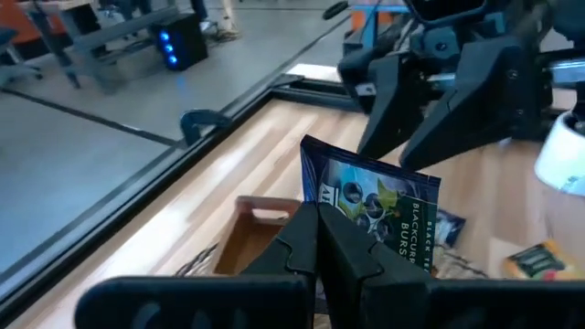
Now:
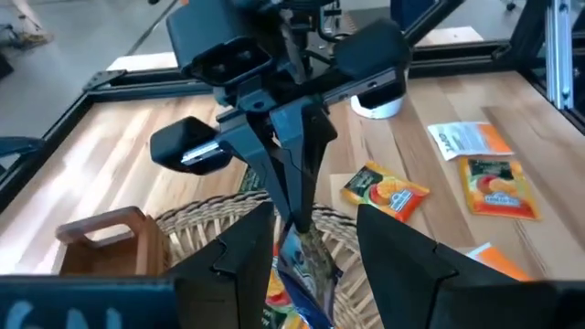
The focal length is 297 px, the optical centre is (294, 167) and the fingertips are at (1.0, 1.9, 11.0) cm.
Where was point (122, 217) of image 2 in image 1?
[287, 207]
